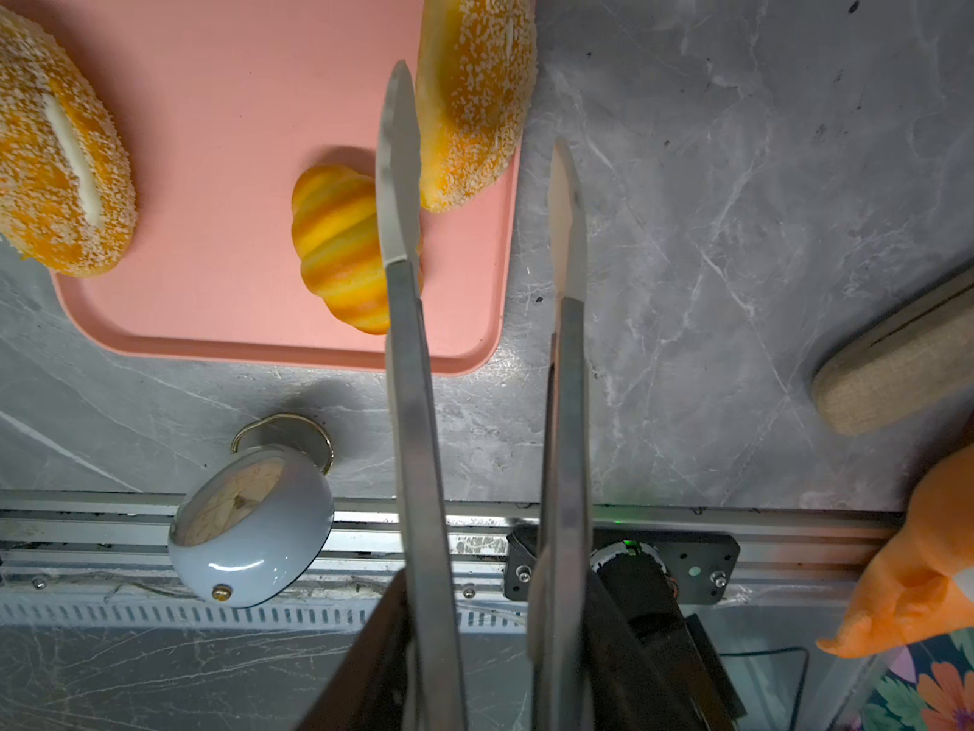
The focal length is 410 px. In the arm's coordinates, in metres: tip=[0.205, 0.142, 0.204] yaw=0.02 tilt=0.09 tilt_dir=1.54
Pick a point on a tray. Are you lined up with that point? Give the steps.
Tray: pixel (240, 89)
Going straight down, the gripper lands at: (485, 319)
Error right in the image ≈ -0.131 m
Error up in the image ≈ 0.123 m
Image right, in the arm's axes = (cos(yaw), sin(yaw)) = (cos(0.02), sin(0.02)) = (1.000, 0.020)
Image up, in the arm's axes = (-sin(yaw), cos(yaw)) = (-0.020, 1.000)
Move = error right × image right + error up × image up = -0.131 × (1.000, 0.020) + 0.123 × (-0.020, 1.000) = (-0.133, 0.120) m
Goal = tip + move = (0.205, 0.142) + (-0.133, 0.120) = (0.072, 0.262) m
Distance to move = √((-0.133)² + 0.120²) = 0.179 m
Lined up (within 0.02 m)? 0.179 ≥ 0.02, so no
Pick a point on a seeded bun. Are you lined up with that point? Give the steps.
Seeded bun: pixel (36, 158)
Going straight down, the gripper lands at: (485, 319)
Error right in the image ≈ -0.203 m
Error up in the image ≈ 0.089 m
Image right, in the arm's axes = (cos(yaw), sin(yaw)) = (cos(0.02), sin(0.02)) = (1.000, 0.020)
Image up, in the arm's axes = (-sin(yaw), cos(yaw)) = (-0.020, 1.000)
Move = error right × image right + error up × image up = -0.203 × (1.000, 0.020) + 0.089 × (-0.020, 1.000) = (-0.205, 0.085) m
Goal = tip + move = (0.205, 0.142) + (-0.205, 0.085) = (0.000, 0.227) m
Distance to move = √((-0.205)² + 0.085²) = 0.222 m
Lined up (within 0.02 m)? 0.222 ≥ 0.02, so no
